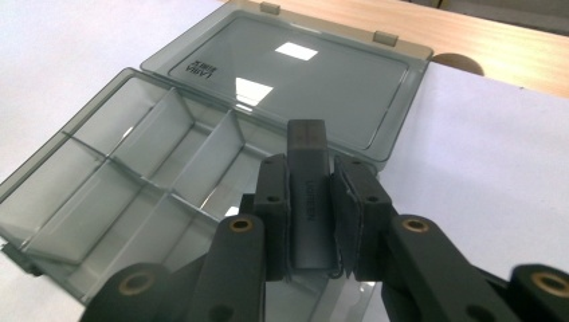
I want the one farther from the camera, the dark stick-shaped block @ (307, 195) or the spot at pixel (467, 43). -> spot at pixel (467, 43)
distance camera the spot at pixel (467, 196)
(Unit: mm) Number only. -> 185
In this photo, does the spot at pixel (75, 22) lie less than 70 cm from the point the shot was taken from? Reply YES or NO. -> YES
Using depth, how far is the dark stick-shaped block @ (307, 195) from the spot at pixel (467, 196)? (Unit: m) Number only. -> 0.141
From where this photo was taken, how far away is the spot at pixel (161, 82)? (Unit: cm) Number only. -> 20.4
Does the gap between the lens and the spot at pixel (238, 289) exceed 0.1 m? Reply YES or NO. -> NO
